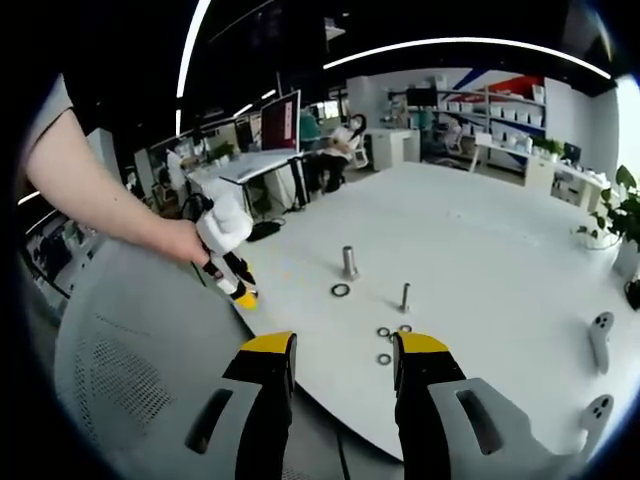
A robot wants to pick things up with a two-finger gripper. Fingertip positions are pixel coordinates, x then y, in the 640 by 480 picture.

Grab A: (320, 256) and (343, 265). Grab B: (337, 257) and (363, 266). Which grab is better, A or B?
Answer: B

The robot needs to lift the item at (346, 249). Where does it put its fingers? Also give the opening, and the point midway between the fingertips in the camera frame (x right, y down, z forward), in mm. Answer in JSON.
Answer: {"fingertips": [[339, 259], [361, 264]], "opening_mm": 46, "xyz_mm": [26, 39, 391]}

